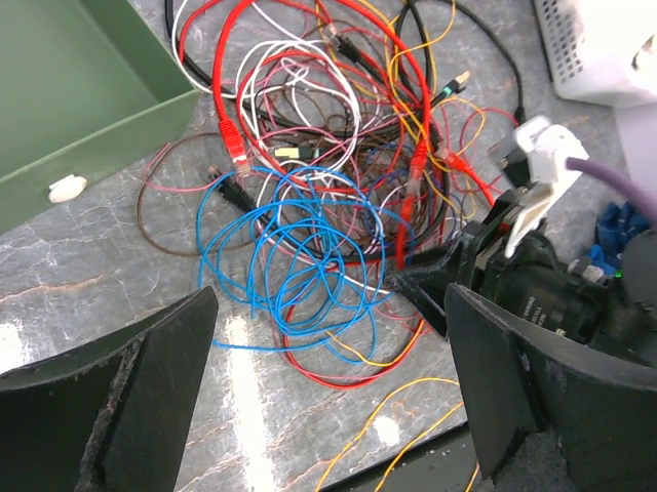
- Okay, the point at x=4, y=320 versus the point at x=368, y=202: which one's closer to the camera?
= point at x=4, y=320
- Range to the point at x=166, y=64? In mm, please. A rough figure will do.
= 249
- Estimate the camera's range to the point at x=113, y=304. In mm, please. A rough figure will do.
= 259
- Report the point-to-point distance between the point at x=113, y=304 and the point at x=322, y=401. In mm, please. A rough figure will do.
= 169
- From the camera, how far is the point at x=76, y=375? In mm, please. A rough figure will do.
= 71
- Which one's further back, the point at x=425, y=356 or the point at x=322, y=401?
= point at x=425, y=356
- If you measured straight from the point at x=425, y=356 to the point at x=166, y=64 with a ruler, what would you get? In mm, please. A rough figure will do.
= 315
